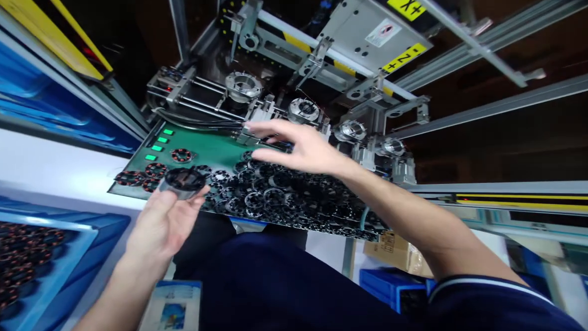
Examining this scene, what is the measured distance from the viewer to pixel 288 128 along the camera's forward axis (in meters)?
0.237

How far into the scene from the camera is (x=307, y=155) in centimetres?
23.8

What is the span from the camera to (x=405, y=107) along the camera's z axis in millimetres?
590

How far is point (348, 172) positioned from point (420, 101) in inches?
18.96

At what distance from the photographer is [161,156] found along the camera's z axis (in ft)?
1.231

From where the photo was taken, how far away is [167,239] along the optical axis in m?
0.185

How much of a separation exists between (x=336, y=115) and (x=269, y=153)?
77.3 cm

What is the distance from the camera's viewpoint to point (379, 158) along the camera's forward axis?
33.05 inches

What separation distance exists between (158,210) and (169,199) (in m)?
0.024

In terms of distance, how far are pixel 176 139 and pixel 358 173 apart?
481 millimetres

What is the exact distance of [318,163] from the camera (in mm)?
242

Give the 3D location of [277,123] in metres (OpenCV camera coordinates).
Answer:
(-0.026, -0.084, 0.238)

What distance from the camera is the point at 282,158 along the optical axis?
0.232 meters

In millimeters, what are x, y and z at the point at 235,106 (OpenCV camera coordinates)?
(-182, -240, 460)

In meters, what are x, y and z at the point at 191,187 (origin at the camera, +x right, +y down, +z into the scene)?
(-0.125, 0.036, 0.170)

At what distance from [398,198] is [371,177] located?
6.1 cm

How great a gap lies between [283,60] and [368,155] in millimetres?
454

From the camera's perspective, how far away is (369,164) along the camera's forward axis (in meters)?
0.528
